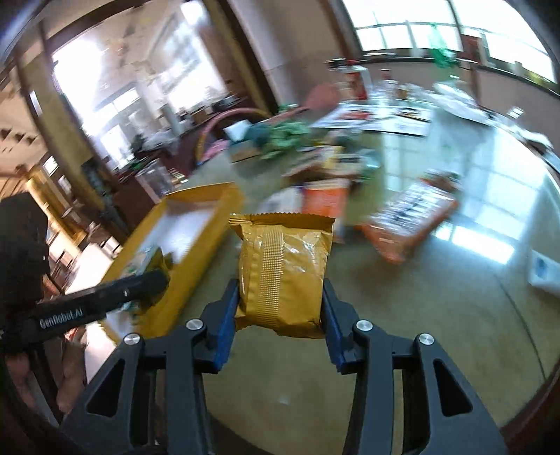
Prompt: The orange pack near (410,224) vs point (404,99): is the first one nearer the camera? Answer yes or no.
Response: yes

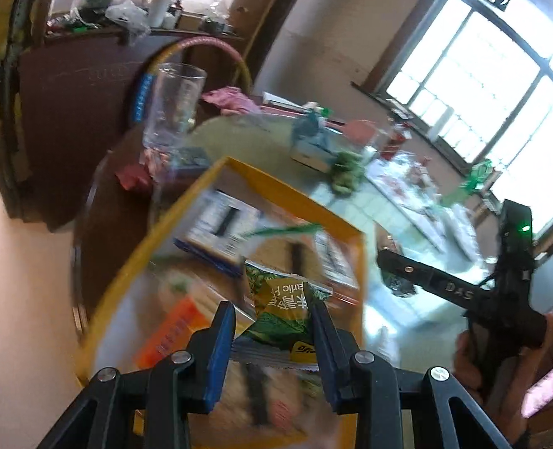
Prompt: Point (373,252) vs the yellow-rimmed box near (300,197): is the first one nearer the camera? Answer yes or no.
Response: no

